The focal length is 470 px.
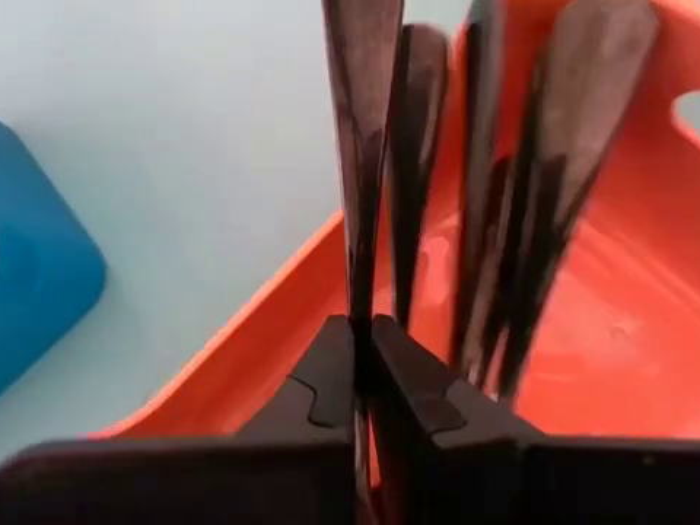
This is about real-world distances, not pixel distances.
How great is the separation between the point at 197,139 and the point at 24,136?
0.090 metres

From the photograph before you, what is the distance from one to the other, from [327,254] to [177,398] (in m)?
0.064

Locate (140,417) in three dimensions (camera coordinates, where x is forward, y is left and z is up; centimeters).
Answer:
(13.5, 6.1, -4.6)

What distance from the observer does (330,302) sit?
0.566 feet

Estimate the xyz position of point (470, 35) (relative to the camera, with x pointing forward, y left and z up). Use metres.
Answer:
(0.116, -0.029, 0.055)

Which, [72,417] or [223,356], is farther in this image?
[72,417]

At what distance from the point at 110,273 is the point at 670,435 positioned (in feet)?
0.705

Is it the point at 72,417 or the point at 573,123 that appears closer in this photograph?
the point at 573,123

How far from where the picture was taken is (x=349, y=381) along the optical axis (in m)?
0.072

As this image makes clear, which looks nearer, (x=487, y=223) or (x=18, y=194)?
(x=487, y=223)

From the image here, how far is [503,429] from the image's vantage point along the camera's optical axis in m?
0.062

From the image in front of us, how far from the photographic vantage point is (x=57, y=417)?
7.56 inches

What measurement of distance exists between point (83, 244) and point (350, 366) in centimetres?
15.9

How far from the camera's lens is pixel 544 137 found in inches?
4.40

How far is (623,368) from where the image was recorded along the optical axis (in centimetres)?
16.1

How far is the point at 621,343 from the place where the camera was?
0.533 feet

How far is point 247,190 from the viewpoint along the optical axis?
194 millimetres
